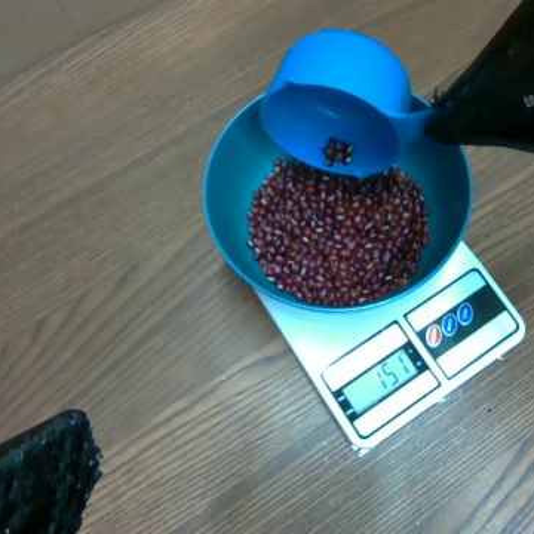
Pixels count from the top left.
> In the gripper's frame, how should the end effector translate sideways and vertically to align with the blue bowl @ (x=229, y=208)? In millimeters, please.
69 left / 36 down
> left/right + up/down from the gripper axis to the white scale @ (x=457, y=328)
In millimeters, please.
92 right / 121 down
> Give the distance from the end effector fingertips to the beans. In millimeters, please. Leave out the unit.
246
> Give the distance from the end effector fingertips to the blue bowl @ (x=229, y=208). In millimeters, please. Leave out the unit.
254
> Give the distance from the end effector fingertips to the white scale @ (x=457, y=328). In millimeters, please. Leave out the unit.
271
